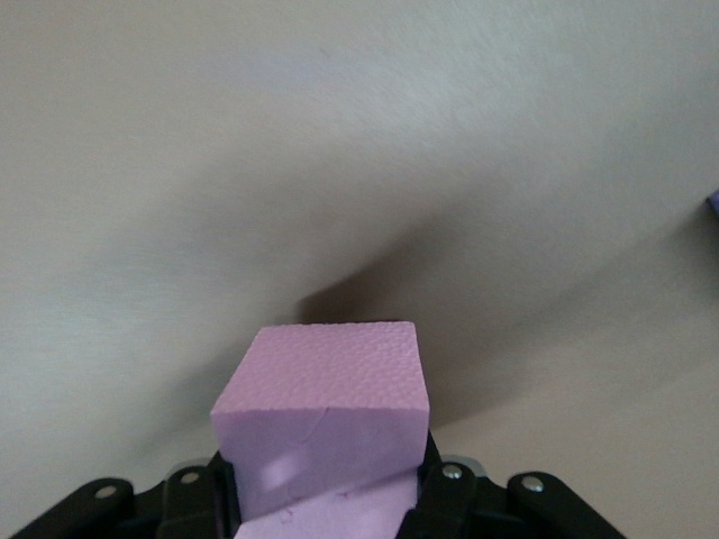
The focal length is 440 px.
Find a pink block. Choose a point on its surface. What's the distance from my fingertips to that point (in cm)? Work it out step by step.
Where the fingertips would meet: pixel (333, 429), depth ≈ 16.4 cm
Pink block: pixel (320, 412), depth ≈ 11.8 cm
Ahead = object depth − fingertip depth = 11.8 − 16.4 = -4.6 cm
Right of the fingertips ≈ 0.0 cm
Down from the fingertips ≈ -2.1 cm
Total distance = √(ahead² + right² + down²) = √((-4.6)² + 0.0² + (-2.1)²) = 5.1 cm
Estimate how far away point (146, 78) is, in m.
0.17
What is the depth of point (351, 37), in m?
0.16
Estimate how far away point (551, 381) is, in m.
0.19
